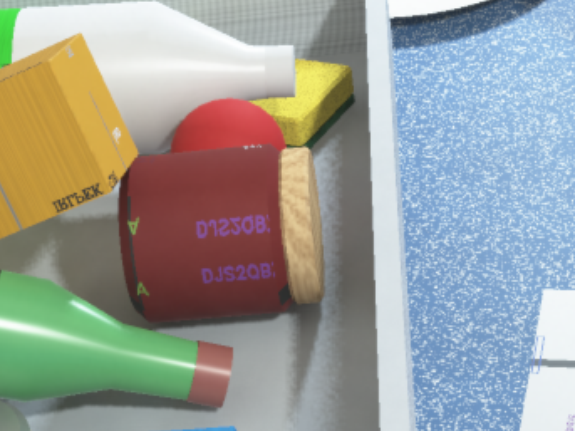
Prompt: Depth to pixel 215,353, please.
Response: 32 inches

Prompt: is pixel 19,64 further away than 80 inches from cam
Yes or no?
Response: No

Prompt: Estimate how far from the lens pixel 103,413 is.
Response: 32 inches

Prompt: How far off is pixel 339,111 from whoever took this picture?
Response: 41 inches

